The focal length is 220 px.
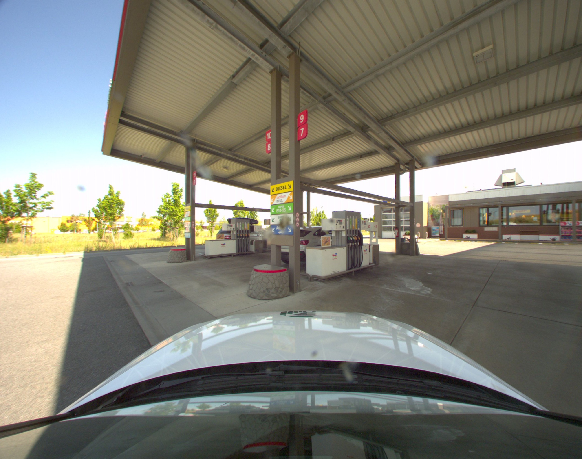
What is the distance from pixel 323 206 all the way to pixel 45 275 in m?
32.5

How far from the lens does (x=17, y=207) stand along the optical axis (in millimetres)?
18002

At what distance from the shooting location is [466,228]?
20621mm

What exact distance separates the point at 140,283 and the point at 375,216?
23712 millimetres

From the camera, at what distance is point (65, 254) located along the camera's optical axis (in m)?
14.4

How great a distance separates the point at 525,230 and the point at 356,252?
65.7 feet

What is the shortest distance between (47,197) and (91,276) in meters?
20.0

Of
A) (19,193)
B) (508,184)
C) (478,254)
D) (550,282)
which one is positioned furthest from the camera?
(508,184)

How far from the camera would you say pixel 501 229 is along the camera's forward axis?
17.8 metres

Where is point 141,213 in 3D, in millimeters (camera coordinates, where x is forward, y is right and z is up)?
(62813, -44349, 4073)

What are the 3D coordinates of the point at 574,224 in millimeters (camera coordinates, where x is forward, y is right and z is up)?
(15071, 19361, 254)

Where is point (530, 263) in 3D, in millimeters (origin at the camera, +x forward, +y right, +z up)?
(8047, 8679, -1292)

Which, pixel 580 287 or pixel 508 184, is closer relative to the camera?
pixel 580 287

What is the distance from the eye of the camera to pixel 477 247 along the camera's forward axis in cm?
1395

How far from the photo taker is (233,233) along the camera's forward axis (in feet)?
39.5

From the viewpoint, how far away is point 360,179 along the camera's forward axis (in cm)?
1433

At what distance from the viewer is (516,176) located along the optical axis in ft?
65.3

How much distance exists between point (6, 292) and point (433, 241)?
76.8 feet

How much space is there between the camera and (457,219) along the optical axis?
21142mm

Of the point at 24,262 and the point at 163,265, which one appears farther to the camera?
the point at 24,262

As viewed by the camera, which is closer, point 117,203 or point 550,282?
point 550,282

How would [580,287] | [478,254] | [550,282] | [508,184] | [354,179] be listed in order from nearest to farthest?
[580,287] → [550,282] → [478,254] → [354,179] → [508,184]

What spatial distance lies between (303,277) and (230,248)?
20.9 ft
